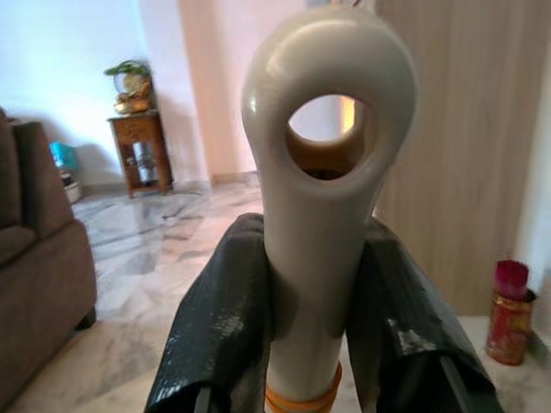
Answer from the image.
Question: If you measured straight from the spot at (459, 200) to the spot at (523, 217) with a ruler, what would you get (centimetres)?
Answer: 20.1

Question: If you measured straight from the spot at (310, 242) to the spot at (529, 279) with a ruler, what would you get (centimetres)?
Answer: 123.4

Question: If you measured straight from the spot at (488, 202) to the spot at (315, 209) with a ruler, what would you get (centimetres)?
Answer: 117.0

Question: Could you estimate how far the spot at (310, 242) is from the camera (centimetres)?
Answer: 6.5

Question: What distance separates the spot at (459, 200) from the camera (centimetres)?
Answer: 105.2

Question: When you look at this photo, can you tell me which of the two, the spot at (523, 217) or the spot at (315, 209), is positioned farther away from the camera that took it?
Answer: spot at (523, 217)

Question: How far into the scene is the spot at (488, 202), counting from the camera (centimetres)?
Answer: 104.9

